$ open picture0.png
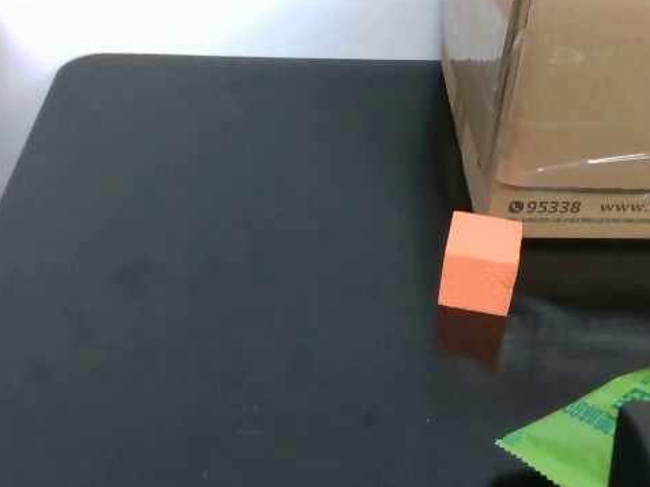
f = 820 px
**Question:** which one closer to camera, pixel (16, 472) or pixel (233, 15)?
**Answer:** For pixel (16, 472) versus pixel (233, 15), closer to the camera is pixel (16, 472).

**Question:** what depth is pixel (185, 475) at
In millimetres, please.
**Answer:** The image puts pixel (185, 475) at a depth of 348 millimetres.

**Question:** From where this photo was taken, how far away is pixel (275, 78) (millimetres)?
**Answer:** In this image, the depth of pixel (275, 78) is roughly 601 millimetres.

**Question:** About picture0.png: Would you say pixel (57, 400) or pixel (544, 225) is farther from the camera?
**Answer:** Comparing pixel (544, 225) and pixel (57, 400), the more distant object is pixel (544, 225).

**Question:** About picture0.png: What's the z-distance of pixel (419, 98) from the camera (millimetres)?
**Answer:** Pixel (419, 98) sits 584 millimetres from the camera.

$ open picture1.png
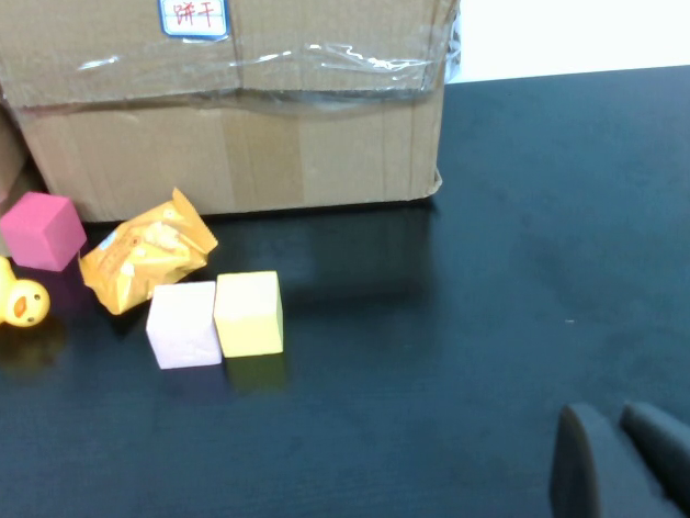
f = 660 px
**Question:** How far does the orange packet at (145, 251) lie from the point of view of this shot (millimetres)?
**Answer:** The orange packet at (145, 251) has a depth from the camera of 429 millimetres.

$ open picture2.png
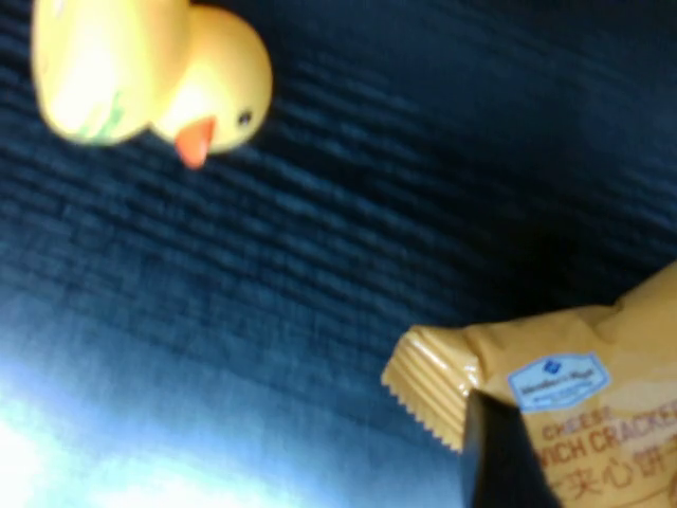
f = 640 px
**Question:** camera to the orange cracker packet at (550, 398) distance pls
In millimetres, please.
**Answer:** The orange cracker packet at (550, 398) sits 109 millimetres from the camera.

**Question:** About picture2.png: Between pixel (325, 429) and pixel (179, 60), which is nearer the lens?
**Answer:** In the depth comparison of pixel (179, 60) and pixel (325, 429), the closer one is pixel (179, 60).

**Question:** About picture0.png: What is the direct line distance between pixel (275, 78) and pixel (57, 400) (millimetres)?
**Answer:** Straight-line distance, pixel (275, 78) to pixel (57, 400): 306 millimetres.

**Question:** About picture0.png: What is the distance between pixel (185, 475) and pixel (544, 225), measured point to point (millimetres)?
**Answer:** From pixel (185, 475) to pixel (544, 225) it is 236 millimetres.

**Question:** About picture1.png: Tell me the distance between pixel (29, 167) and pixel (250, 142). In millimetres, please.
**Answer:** In the real scene, pixel (29, 167) and pixel (250, 142) are separated by 164 millimetres, point to point.

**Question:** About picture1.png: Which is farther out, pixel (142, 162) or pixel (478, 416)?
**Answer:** Between pixel (142, 162) and pixel (478, 416), the more distant from the lens is pixel (142, 162).

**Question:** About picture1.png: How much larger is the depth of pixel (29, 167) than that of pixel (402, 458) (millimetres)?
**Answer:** Pixel (29, 167) is farther from the camera than pixel (402, 458) by 143 millimetres.

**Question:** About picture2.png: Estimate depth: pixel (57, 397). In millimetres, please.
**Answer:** Seen from the camera, pixel (57, 397) lies at a depth of 175 millimetres.

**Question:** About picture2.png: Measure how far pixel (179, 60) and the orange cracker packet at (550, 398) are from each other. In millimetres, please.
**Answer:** Pixel (179, 60) and the orange cracker packet at (550, 398) sit about 97 millimetres from each other.

